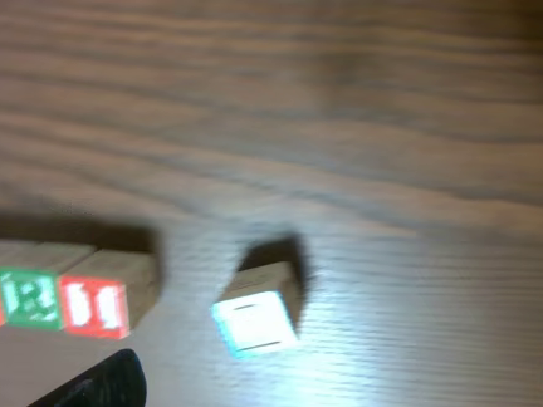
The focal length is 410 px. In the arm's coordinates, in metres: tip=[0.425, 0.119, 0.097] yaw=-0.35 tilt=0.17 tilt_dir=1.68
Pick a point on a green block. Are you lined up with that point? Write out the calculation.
Green block: pixel (27, 287)
Going straight down, the gripper lands at: (349, 237)
Error right in the picture ≈ -0.145 m
Error up in the picture ≈ -0.020 m
Picture right, in the arm's axes = (cos(yaw), sin(yaw)) = (cos(-0.35), sin(-0.35)) = (0.939, -0.343)
Picture up, in the arm's axes = (-sin(yaw), cos(yaw)) = (0.343, 0.939)
Move = error right × picture right + error up × picture up = -0.145 × (0.939, -0.343) + (-0.020) × (0.343, 0.939) = (-0.143, 0.031) m
Goal = tip + move = (0.425, 0.119) + (-0.143, 0.031) = (0.282, 0.150) m
Distance to move = √((-0.143)² + 0.031²) = 0.146 m
Lined up (within 0.02 m)? 0.146 ≥ 0.02, so no
